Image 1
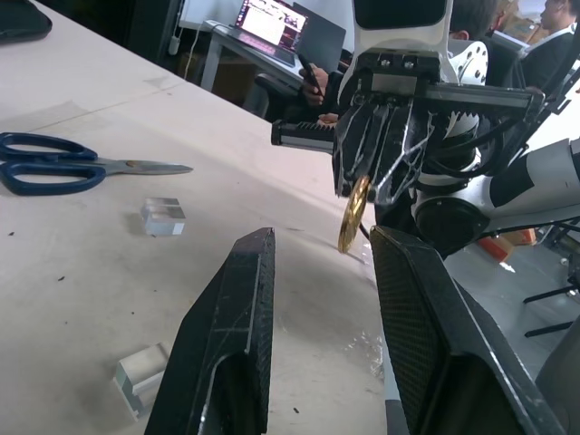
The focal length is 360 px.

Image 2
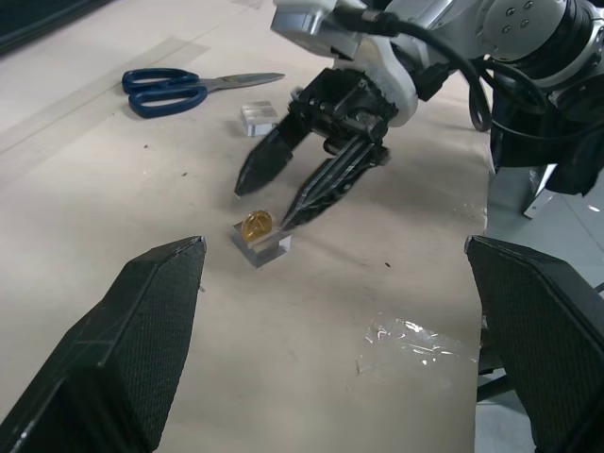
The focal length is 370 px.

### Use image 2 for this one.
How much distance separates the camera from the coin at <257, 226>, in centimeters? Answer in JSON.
{"result_cm": 25.4}

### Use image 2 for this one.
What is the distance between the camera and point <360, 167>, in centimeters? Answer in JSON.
{"result_cm": 23.5}

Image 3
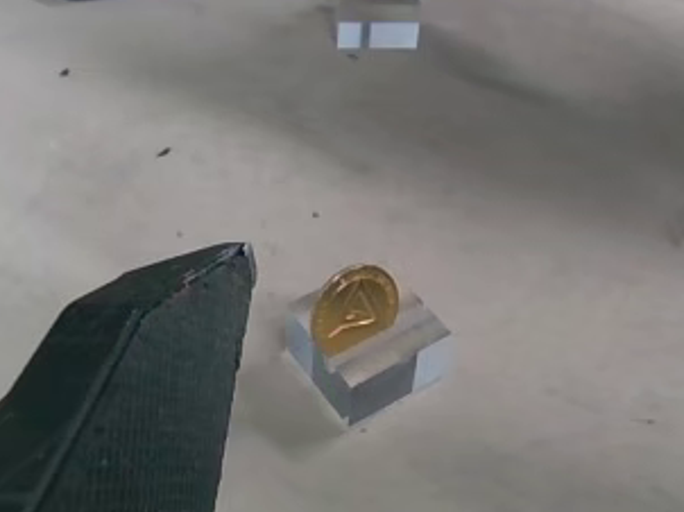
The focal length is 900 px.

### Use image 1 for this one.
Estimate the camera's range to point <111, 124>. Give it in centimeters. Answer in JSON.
{"result_cm": 40.5}

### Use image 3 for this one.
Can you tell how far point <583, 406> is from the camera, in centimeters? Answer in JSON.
{"result_cm": 22.4}

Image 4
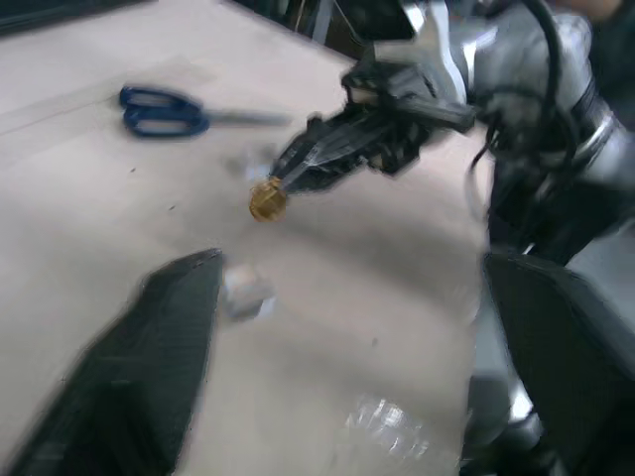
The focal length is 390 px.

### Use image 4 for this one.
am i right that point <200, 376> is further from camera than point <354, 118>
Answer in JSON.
{"result": false}

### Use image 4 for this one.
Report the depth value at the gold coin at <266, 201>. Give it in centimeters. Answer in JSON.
{"result_cm": 19.1}

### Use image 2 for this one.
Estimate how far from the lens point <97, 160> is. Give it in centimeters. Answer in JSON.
{"result_cm": 30.3}

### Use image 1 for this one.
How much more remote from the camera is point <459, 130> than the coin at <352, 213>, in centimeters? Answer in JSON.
{"result_cm": 16.5}

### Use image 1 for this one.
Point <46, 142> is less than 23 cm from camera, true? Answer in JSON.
{"result": false}

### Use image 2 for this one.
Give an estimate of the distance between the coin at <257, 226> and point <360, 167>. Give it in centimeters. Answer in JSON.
{"result_cm": 7.9}

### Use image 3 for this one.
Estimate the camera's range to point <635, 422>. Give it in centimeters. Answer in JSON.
{"result_cm": 22.0}

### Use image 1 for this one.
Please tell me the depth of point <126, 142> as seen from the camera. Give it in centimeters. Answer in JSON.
{"result_cm": 39.1}

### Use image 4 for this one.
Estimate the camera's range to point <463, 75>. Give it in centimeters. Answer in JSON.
{"result_cm": 24.2}

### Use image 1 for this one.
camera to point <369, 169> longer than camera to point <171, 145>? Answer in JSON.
{"result": false}

